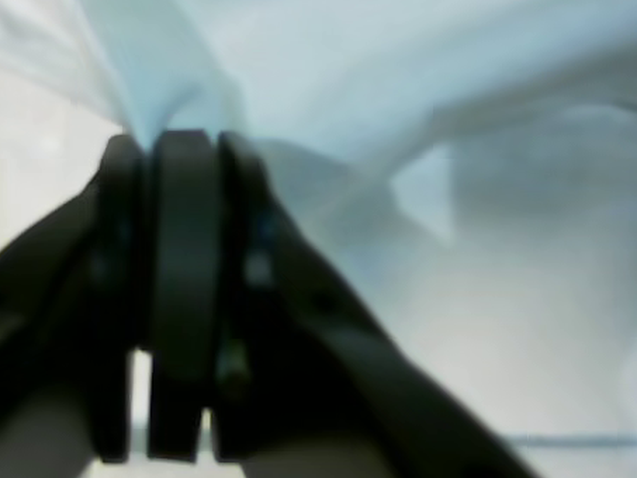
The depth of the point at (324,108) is 146mm.
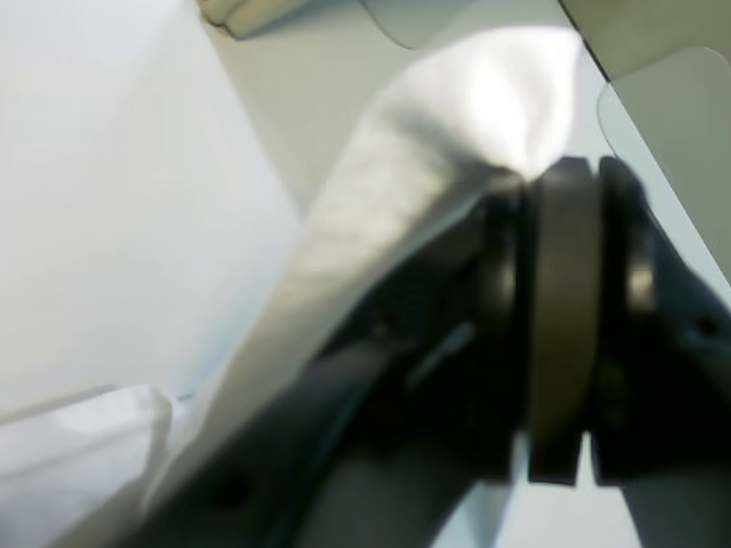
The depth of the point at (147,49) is 352mm.
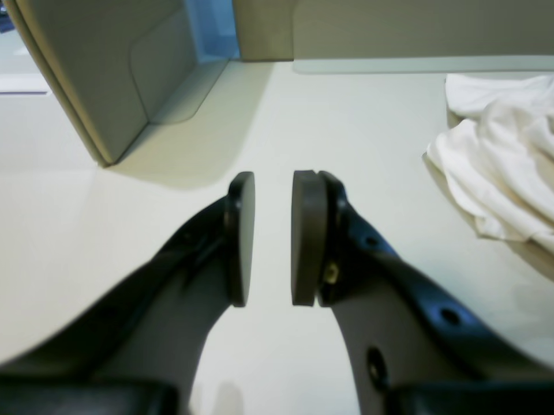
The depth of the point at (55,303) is 262mm.
